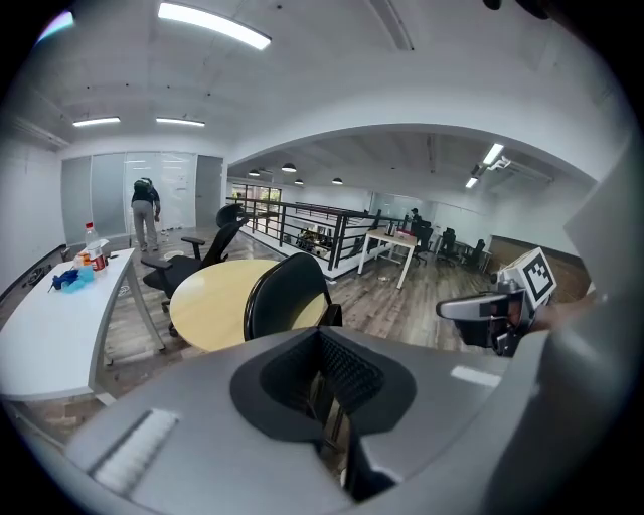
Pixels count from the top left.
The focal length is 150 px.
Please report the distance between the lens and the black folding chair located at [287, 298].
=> 40.3 centimetres.
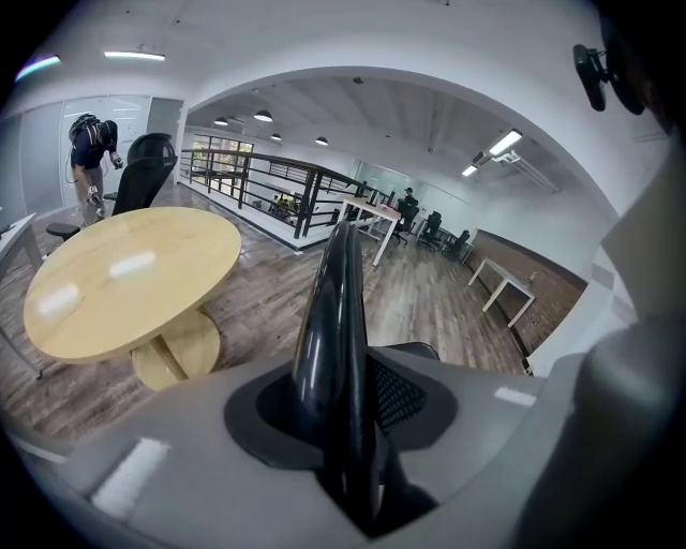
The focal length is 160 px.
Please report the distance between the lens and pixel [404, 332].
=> 130.8 centimetres.
